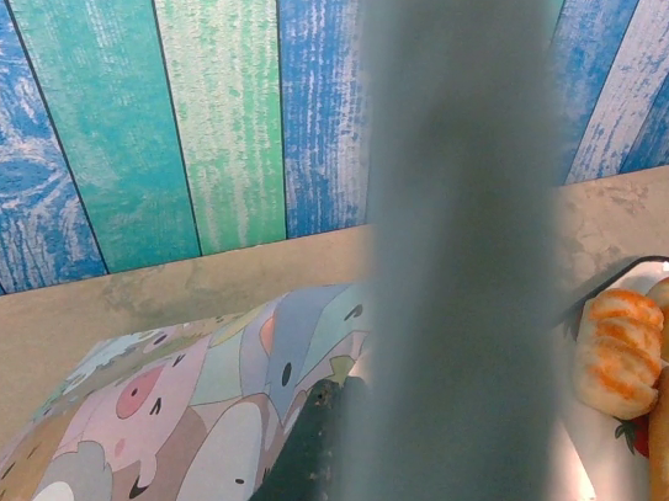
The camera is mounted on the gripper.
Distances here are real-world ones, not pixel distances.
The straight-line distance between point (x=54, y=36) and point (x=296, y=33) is 18.3 cm.
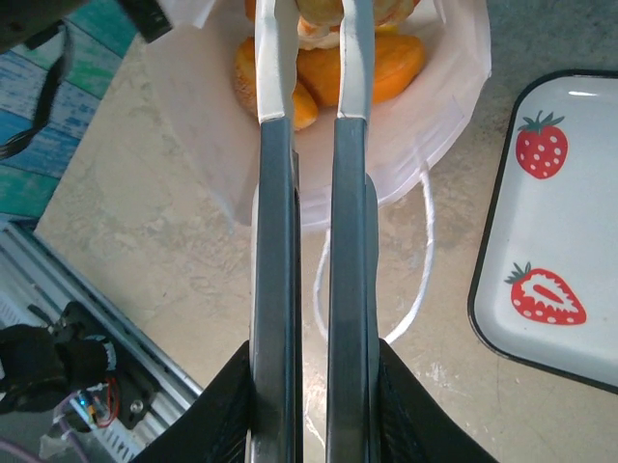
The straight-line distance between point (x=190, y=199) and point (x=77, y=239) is 21.3 cm.
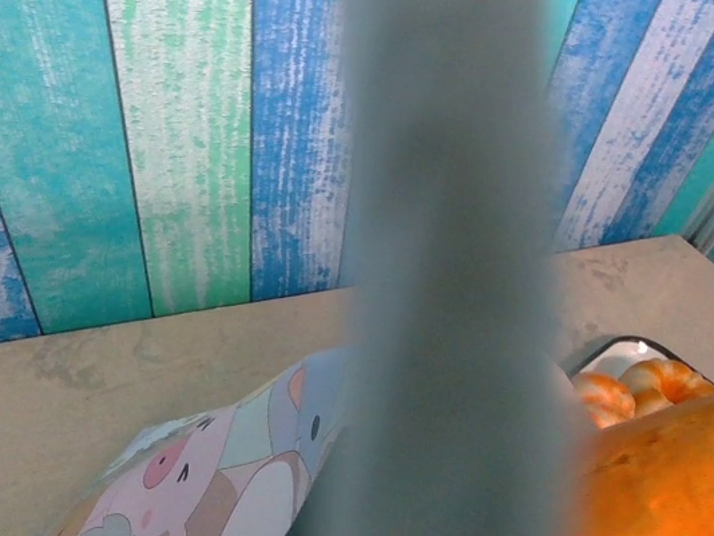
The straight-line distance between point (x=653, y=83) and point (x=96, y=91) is 53.4 cm.
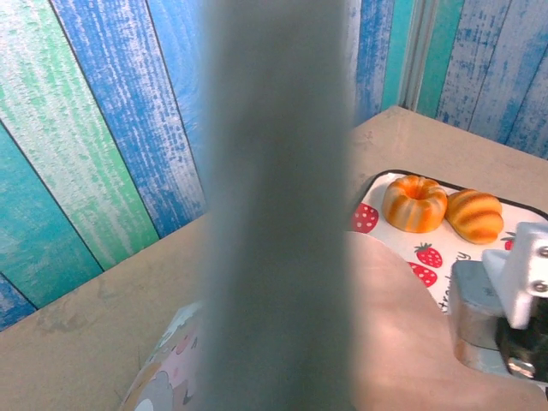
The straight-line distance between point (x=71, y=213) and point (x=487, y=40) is 77.4 cm.
